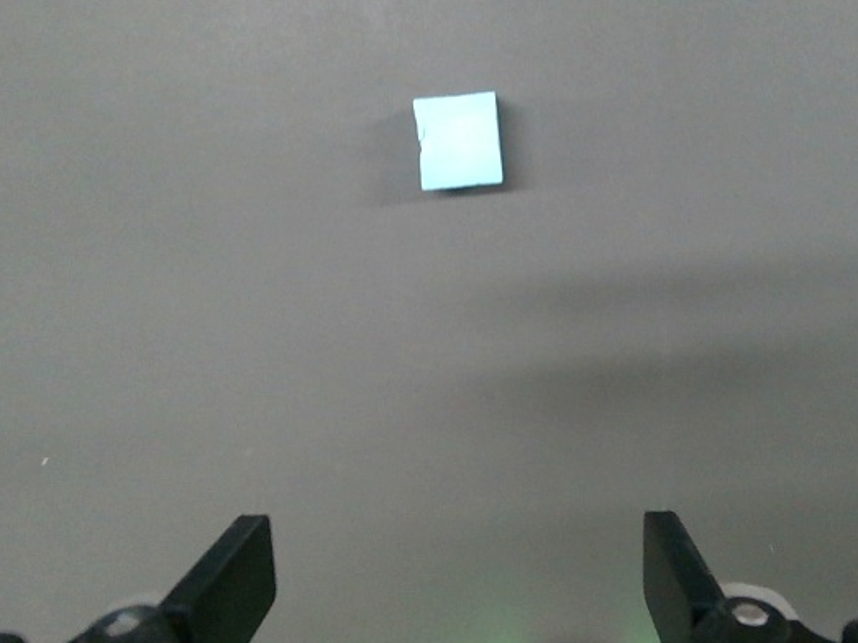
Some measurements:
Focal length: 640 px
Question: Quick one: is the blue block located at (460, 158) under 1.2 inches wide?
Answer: No

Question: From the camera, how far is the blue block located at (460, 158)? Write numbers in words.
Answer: Eighteen inches

